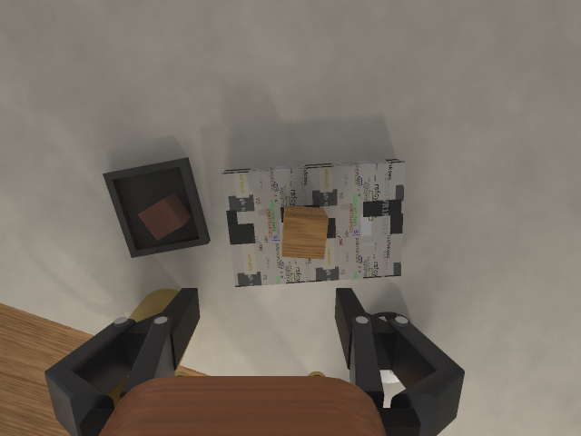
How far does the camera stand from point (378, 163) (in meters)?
0.329

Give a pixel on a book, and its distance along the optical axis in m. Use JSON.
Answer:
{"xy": [349, 209], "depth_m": 0.341}

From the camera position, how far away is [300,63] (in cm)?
32.5

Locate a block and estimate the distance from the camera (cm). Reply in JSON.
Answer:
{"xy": [304, 232], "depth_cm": 30.3}

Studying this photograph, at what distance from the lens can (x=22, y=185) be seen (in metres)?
0.352

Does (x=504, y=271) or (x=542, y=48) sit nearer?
(x=542, y=48)

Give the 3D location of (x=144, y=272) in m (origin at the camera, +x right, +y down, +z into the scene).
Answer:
(-0.176, 0.065, 0.383)

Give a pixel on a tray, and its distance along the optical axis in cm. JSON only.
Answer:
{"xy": [147, 192], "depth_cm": 35.4}

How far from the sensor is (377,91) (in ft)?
1.097

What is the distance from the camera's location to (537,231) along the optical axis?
1.251ft

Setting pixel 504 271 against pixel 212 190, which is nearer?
pixel 212 190

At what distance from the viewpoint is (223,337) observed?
410 millimetres

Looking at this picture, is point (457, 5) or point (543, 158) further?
point (543, 158)

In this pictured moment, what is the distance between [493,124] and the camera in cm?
34.7

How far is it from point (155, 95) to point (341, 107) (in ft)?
0.641

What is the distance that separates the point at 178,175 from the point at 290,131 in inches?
5.20

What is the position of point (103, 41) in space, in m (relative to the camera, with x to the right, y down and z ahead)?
(-0.187, -0.176, 0.316)

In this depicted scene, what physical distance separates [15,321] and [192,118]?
1.232m

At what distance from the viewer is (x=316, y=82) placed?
1.085 feet

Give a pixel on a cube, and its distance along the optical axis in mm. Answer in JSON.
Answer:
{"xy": [165, 216], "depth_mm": 328}

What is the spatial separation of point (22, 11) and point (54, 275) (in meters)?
0.280
